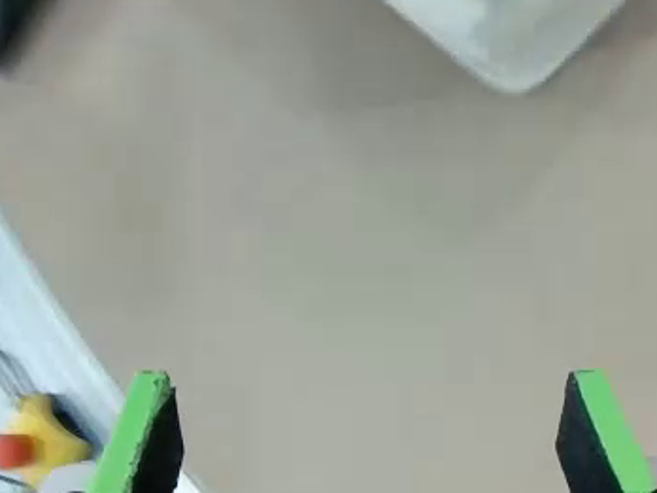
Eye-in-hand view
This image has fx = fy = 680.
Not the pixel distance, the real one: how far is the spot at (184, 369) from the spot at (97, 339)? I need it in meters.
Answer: approximately 0.081 meters
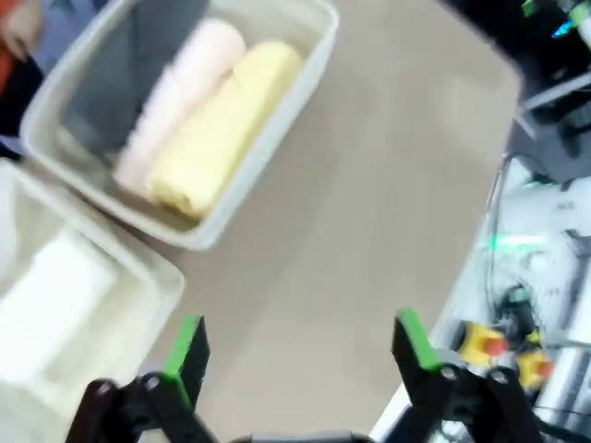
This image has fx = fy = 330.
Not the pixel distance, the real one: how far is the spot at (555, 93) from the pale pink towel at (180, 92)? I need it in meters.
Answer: approximately 1.865 meters
